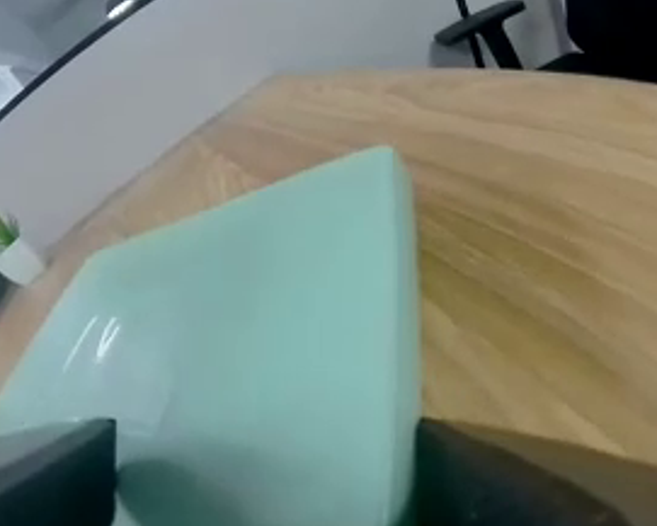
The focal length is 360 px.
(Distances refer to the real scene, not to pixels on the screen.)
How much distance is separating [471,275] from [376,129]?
0.170 meters

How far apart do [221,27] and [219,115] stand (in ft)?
0.537

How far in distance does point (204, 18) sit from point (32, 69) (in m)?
5.100

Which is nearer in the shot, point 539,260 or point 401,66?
point 539,260

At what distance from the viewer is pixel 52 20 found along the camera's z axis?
340.3 centimetres

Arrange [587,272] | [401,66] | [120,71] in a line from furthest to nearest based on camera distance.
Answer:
[401,66] → [120,71] → [587,272]

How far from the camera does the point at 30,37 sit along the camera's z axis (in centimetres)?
334.2

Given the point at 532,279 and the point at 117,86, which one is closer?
the point at 532,279

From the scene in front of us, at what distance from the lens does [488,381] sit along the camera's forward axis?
11.8cm

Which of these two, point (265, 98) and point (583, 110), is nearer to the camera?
point (583, 110)

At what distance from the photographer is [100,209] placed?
1.808 feet

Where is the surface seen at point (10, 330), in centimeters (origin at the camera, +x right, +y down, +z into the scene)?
(-40.4, 9.5, 36.1)

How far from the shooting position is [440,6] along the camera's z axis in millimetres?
762

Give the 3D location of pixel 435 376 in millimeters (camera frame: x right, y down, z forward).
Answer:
(38, 40, 127)

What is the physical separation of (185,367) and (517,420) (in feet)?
0.338

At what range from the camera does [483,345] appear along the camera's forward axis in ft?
0.419

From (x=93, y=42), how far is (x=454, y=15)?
813 mm

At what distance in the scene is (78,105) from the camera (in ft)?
1.633

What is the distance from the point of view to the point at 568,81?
21.2cm

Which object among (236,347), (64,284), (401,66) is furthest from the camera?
(401,66)

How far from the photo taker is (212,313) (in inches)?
4.46

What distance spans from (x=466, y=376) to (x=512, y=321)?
27 mm

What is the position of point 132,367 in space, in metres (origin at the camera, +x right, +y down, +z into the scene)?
(-0.066, 0.037, 0.112)
